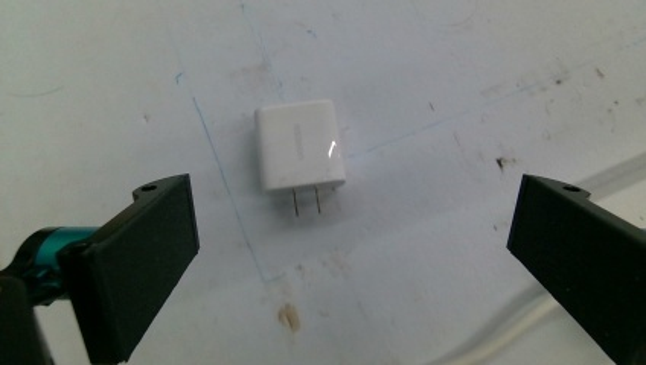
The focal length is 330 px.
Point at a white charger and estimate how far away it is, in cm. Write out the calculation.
Position in the image: (299, 148)
Edges: (259, 164), (340, 152)
Apparent size = sqrt((340 - 259)^2 + (164 - 152)^2) = 82 px
True size ≈ 4.5 cm
Depth = focal length * true size / apparent size = 330 * 4.5 / 82 = 18.1 cm
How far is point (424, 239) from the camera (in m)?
0.20
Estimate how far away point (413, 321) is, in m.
0.19
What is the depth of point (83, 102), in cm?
20.9
